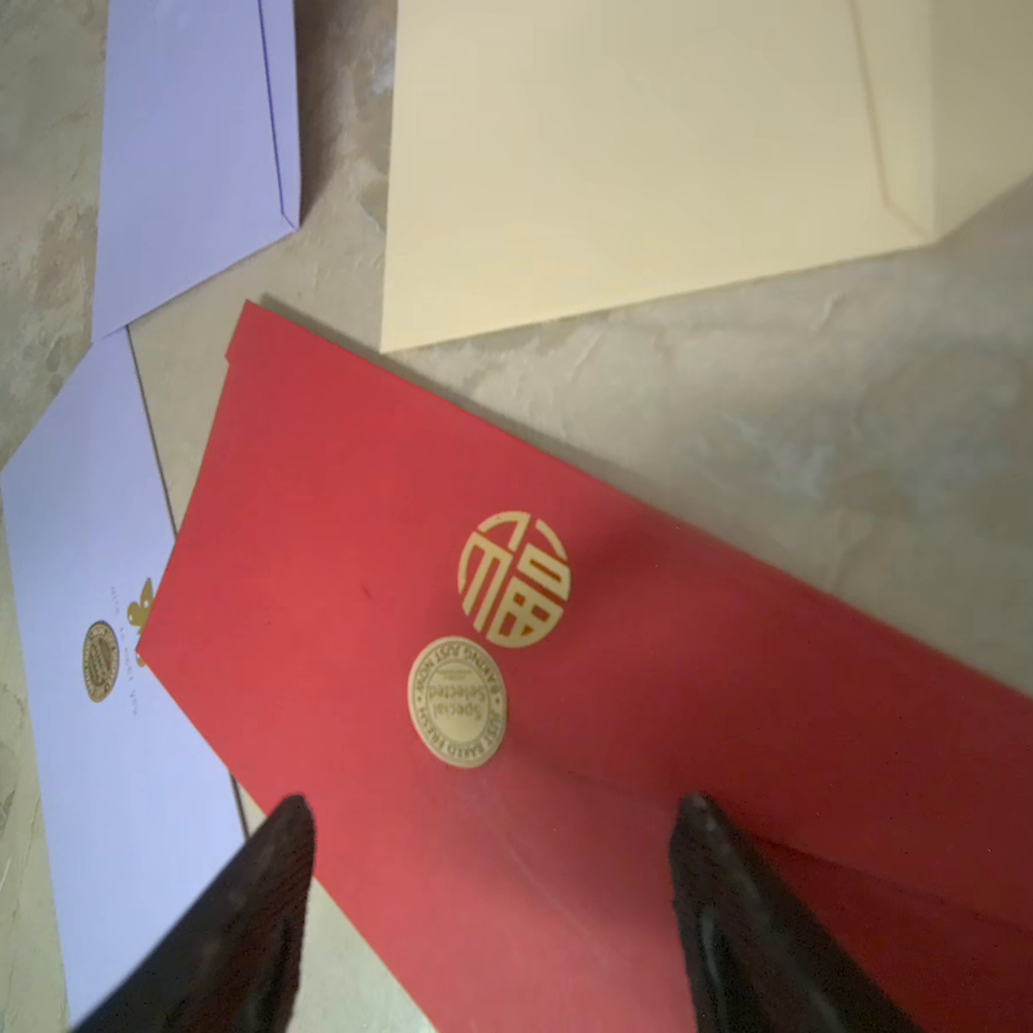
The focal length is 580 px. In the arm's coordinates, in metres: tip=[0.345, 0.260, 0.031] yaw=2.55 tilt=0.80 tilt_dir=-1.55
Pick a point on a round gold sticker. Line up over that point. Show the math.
Round gold sticker: at (456, 714)
Where the gripper would land: (547, 811)
Gap right in the image ~ -0.021 m
Gap up in the image ~ 0.015 m
Image right, in the arm's axes = (cos(yaw), sin(yaw)) = (cos(2.55), sin(2.55)) = (-0.830, 0.558)
Image up, in the arm's axes = (-sin(yaw), cos(yaw)) = (-0.558, -0.830)
Move = gap right * image right + gap up * image up = -0.021 * (-0.830, 0.558) + 0.015 * (-0.558, -0.830) = (0.009, -0.024) m
Target = tip + move = (0.345, 0.260) + (0.009, -0.024) = (0.354, 0.236) m
Distance to move = sqrt(0.009**2 + (-0.024)**2) = 0.026 m
Already lined up (within 0.02 m)? 0.026 >= 0.02, so no
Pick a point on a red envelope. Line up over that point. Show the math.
Red envelope: at (572, 716)
Where the gripper would land: (547, 811)
Gap right in the image ~ 0.005 m
Gap up in the image ~ 0.017 m
Image right, in the arm's axes = (cos(yaw), sin(yaw)) = (cos(2.55), sin(2.55)) = (-0.830, 0.558)
Image up, in the arm's axes = (-sin(yaw), cos(yaw)) = (-0.558, -0.830)
Move = gap right * image right + gap up * image up = 0.005 * (-0.830, 0.558) + 0.017 * (-0.558, -0.830) = (-0.014, -0.011) m
Target = tip + move = (0.345, 0.260) + (-0.014, -0.011) = (0.331, 0.249) m
Distance to move = sqrt((-0.014)**2 + (-0.011)**2) = 0.018 m
Already lined up (within 0.02 m)? 0.018 < 0.02, so yes
